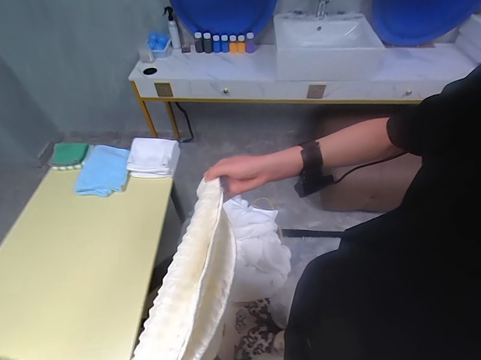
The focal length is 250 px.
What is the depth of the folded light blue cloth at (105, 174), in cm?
96.1
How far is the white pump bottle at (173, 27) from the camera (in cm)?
144.7
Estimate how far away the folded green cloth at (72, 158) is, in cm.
98.7
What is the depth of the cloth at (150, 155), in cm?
98.9
